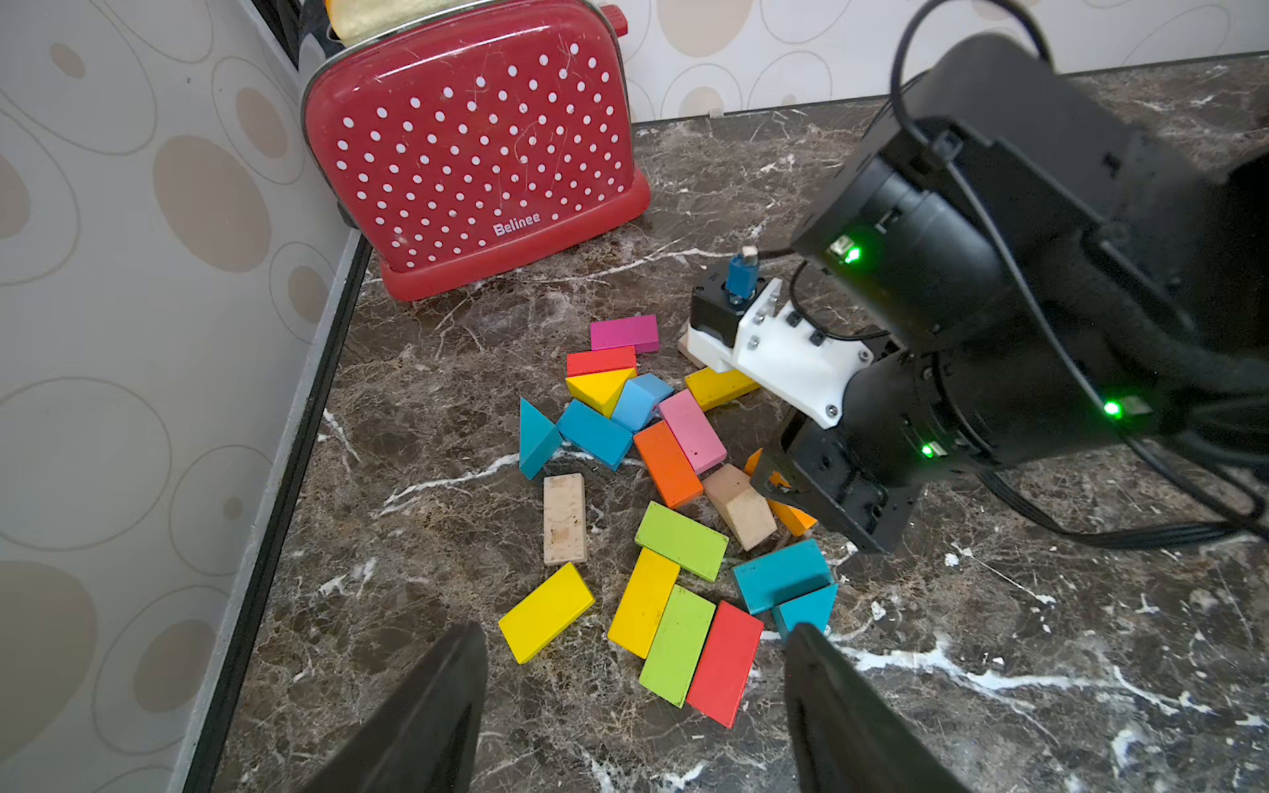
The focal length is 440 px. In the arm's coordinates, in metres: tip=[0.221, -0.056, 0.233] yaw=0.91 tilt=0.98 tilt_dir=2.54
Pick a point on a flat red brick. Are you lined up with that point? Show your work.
Flat red brick: at (724, 663)
Where the gripper would land if lowered vertically: (656, 653)
Error right in the picture ~ 0.043 m
Error up in the picture ~ -0.005 m
Picture right, in the arm's axes = (cos(yaw), sin(yaw)) = (cos(0.91), sin(0.91)) = (0.614, 0.790)
Picture up, in the arm's axes = (-sin(yaw), cos(yaw)) = (-0.790, 0.614)
Move = error right * picture right + error up * picture up = 0.043 * (0.614, 0.790) + (-0.005) * (-0.790, 0.614) = (0.030, 0.031) m
Target = tip + move = (0.221, -0.056) + (0.030, 0.031) = (0.251, -0.025) m
Distance to move = sqrt(0.030**2 + 0.031**2) = 0.043 m
Lined up (within 0.02 m)? 0.043 >= 0.02, so no
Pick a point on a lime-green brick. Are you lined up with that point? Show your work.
Lime-green brick: at (676, 645)
Where the gripper would land if lowered vertically: (656, 653)
Error right in the picture ~ 0.013 m
Error up in the picture ~ 0.005 m
Picture right, in the arm's axes = (cos(yaw), sin(yaw)) = (cos(0.91), sin(0.91)) = (0.614, 0.790)
Picture up, in the arm's axes = (-sin(yaw), cos(yaw)) = (-0.790, 0.614)
Move = error right * picture right + error up * picture up = 0.013 * (0.614, 0.790) + 0.005 * (-0.790, 0.614) = (0.004, 0.013) m
Target = tip + move = (0.221, -0.056) + (0.004, 0.013) = (0.225, -0.043) m
Distance to move = sqrt(0.004**2 + 0.013**2) = 0.014 m
Lined up (within 0.02 m)? 0.014 < 0.02, so yes
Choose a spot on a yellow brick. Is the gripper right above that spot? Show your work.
Yellow brick: at (642, 600)
Where the gripper would land if lowered vertically: (656, 653)
Error right in the picture ~ -0.008 m
Error up in the picture ~ 0.030 m
Picture right, in the arm's axes = (cos(yaw), sin(yaw)) = (cos(0.91), sin(0.91)) = (0.614, 0.790)
Picture up, in the arm's axes = (-sin(yaw), cos(yaw)) = (-0.790, 0.614)
Move = error right * picture right + error up * picture up = -0.008 * (0.614, 0.790) + 0.030 * (-0.790, 0.614) = (-0.029, 0.012) m
Target = tip + move = (0.221, -0.056) + (-0.029, 0.012) = (0.192, -0.044) m
Distance to move = sqrt((-0.029)**2 + 0.012**2) = 0.031 m
Lined up (within 0.02 m)? 0.031 >= 0.02, so no
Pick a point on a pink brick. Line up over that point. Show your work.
Pink brick: at (692, 430)
Where the gripper would land if lowered vertically: (656, 653)
Error right in the picture ~ 0.033 m
Error up in the picture ~ 0.143 m
Picture right, in the arm's axes = (cos(yaw), sin(yaw)) = (cos(0.91), sin(0.91)) = (0.614, 0.790)
Picture up, in the arm's axes = (-sin(yaw), cos(yaw)) = (-0.790, 0.614)
Move = error right * picture right + error up * picture up = 0.033 * (0.614, 0.790) + 0.143 * (-0.790, 0.614) = (-0.093, 0.114) m
Target = tip + move = (0.221, -0.056) + (-0.093, 0.114) = (0.128, 0.058) m
Distance to move = sqrt((-0.093)**2 + 0.114**2) = 0.147 m
Lined up before moving (within 0.02 m)? 0.147 >= 0.02, so no
